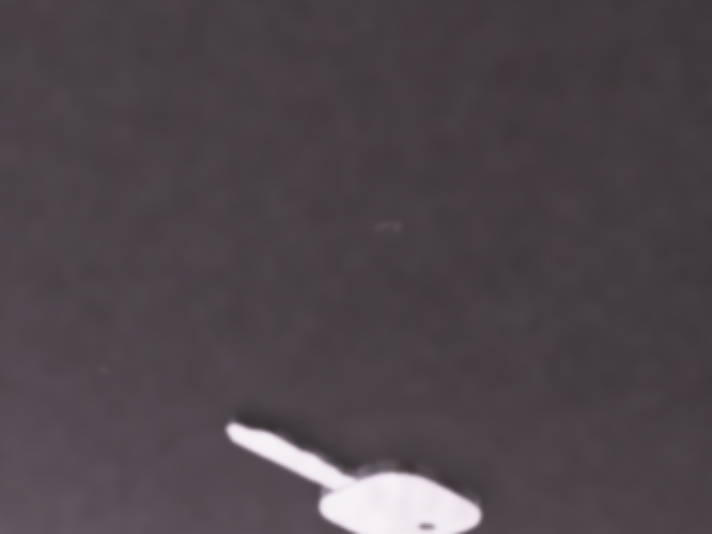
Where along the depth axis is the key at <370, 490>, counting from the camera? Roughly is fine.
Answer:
13 centimetres
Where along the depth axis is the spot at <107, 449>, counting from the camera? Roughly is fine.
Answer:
13 centimetres
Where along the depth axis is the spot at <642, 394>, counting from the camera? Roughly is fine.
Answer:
11 centimetres
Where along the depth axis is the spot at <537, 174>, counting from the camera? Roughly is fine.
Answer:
8 centimetres
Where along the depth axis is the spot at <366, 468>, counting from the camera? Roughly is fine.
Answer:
13 centimetres
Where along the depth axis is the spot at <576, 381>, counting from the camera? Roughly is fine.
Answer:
11 centimetres
